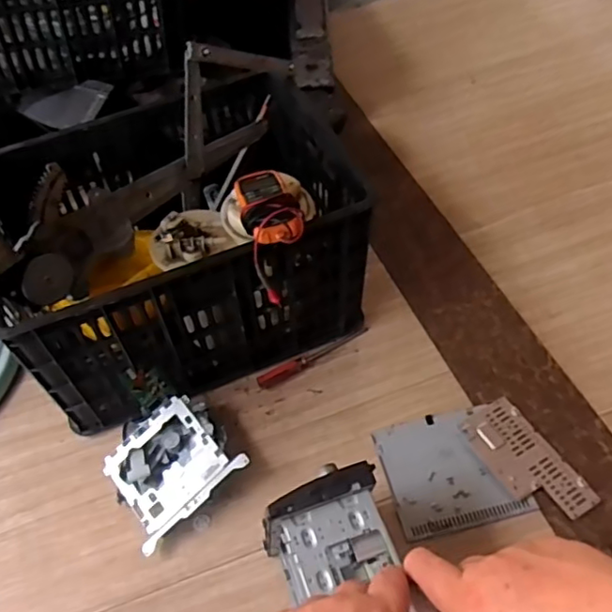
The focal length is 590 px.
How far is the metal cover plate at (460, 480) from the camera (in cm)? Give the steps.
Endpoints: (404, 537), (535, 500)
Physical span ≈ 18.6 cm
Span in the image = sqrt((535 - 404)^2 + (537 - 500)^2) = 136 px
Depth = focal length * physical span / span in the image = 590 * 18.6 / 136 = 80.7 cm
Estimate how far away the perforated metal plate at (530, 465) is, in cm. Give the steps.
Endpoints: (471, 407), (577, 519)
Physical span ≈ 20.8 cm
Span in the image = sqrt((577 - 471)^2 + (519 - 407)^2) = 154 px
Depth = focal length * physical span / span in the image = 590 * 20.8 / 154 = 79.7 cm
